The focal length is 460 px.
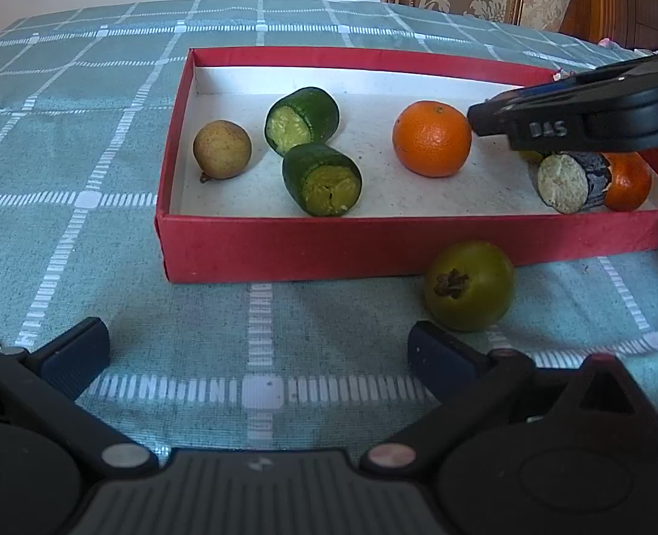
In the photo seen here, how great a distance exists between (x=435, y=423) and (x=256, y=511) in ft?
0.117

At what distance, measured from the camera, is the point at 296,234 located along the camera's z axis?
15.3cm

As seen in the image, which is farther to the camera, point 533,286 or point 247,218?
point 533,286

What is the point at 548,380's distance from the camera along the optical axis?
0.301 ft

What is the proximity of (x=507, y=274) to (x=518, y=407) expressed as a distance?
7.2 centimetres

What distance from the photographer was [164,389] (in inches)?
5.31

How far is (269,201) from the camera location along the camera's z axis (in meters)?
0.205

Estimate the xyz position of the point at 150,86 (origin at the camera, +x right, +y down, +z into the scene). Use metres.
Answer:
(-0.132, -0.135, 0.301)

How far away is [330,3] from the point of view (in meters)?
0.535

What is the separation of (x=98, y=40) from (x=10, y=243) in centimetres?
32.7

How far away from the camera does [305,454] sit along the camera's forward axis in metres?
0.065

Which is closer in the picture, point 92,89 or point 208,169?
point 208,169

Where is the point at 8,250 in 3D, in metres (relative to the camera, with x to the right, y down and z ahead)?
(-0.143, -0.004, 0.167)

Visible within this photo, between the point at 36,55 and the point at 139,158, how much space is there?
27.0 cm

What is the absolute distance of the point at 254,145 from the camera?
24.0 cm

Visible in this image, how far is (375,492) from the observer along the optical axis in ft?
0.189

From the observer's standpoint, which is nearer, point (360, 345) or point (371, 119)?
point (360, 345)
